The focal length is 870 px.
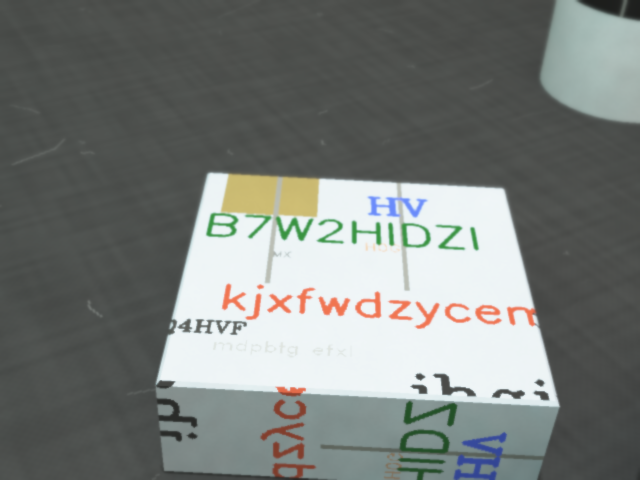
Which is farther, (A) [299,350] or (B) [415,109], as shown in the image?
(B) [415,109]

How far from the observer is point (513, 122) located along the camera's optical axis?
327mm

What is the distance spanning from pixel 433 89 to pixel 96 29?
0.15 metres

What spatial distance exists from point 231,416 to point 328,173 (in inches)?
5.09

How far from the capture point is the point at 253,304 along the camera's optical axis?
0.639 feet

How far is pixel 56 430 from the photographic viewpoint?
20.0 centimetres

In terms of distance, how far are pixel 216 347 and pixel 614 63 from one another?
0.21 m

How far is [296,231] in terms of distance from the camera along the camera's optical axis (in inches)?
8.57

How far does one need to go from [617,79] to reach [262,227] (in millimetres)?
172

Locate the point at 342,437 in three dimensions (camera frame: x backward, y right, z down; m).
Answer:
(-0.183, 0.005, 0.042)

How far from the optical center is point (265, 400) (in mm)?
177

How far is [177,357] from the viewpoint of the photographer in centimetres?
18.0

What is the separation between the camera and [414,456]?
18.6 cm

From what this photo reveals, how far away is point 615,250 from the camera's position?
0.870 feet

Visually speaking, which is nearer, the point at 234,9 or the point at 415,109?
the point at 415,109

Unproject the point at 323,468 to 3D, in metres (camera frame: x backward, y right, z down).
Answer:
(-0.189, 0.001, 0.050)

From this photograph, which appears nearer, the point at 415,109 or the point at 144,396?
the point at 144,396
